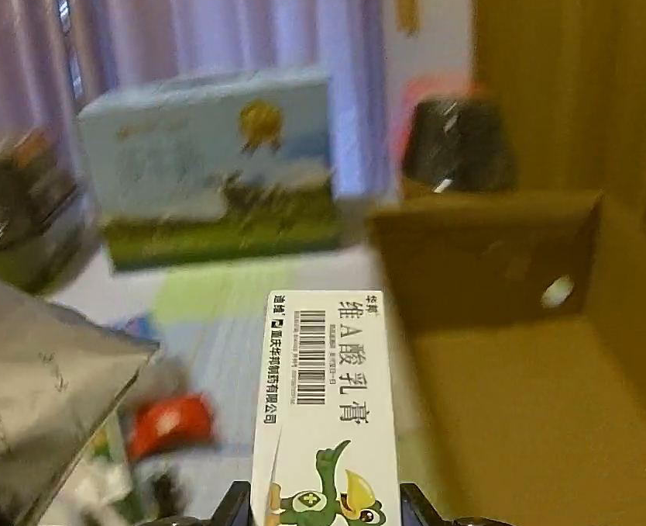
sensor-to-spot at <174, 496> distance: 37.3 cm
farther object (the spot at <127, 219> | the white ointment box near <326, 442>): the spot at <127, 219>
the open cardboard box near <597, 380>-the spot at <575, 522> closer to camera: the spot at <575, 522>
